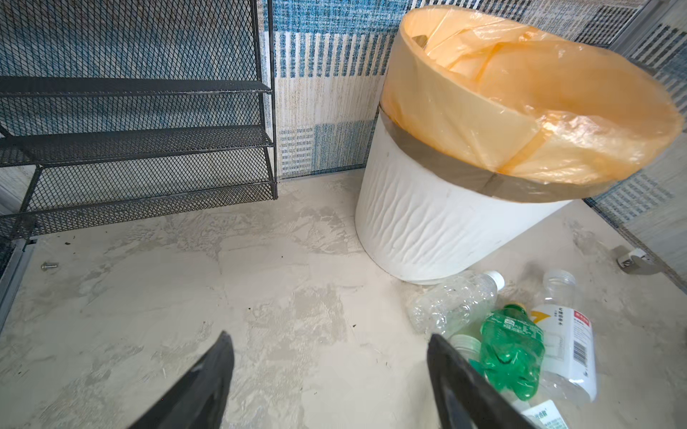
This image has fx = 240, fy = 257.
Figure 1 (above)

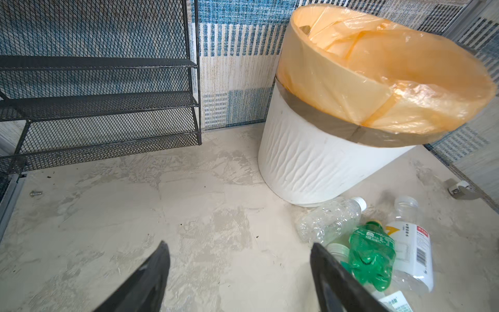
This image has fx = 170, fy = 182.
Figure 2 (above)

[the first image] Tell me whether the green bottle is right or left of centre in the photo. right
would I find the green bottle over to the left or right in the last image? right
